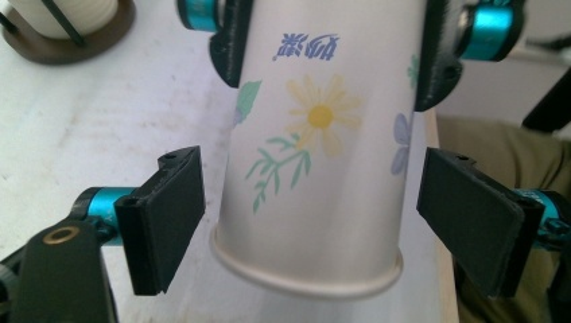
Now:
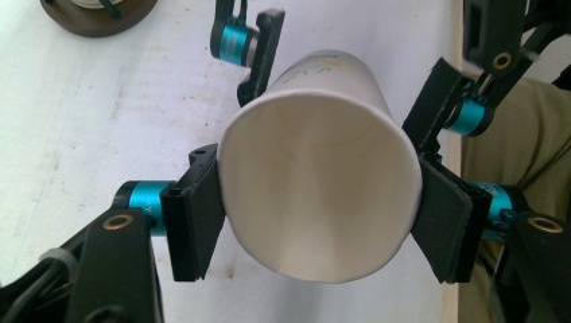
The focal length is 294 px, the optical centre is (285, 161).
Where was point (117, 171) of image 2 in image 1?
[54, 204]
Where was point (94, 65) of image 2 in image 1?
[49, 92]
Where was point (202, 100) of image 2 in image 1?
[164, 127]
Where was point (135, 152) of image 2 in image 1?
[80, 182]
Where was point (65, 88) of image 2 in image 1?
[9, 114]
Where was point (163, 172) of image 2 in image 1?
hidden
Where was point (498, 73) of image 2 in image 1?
moved
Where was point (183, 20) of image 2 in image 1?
[152, 52]
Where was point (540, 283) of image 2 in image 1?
on the gripper
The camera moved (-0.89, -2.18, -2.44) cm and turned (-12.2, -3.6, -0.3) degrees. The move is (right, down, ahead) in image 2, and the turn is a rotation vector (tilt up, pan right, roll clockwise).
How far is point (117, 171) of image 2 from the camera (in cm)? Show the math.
Same point in image 1: (54, 204)
Lens distortion: small
Corrected for the turn = (54, 204) rotated by (12.2, 3.6, 0.3) degrees = (84, 139)
Shift in x = 84 - 117 = -33 px
Pixels from centre = 84 - 285 = -201 px
Depth = (focal length * move right - pixels from centre * move ahead) / shift = (294 * (-0.89) - (-201) * (-2.44)) / (-33) = (-261.66 - 490.44) / (-33) = -752.1 / (-33) = 22.8 cm
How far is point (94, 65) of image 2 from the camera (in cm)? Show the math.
Same point in image 1: (49, 92)
Lens distortion: small
Corrected for the turn = (49, 92) rotated by (12.2, 3.6, 0.3) degrees = (62, 25)
Shift in y = 25 - 65 = -40 px
Pixels from centre = 25 - 161 = -136 px
Depth = (focal length * move down - pixels from centre * move ahead) / shift = (294 * (-2.18) - (-136) * (-2.44)) / (-40) = (-640.92 - 331.84) / (-40) = -972.76 / (-40) = 24.3 cm
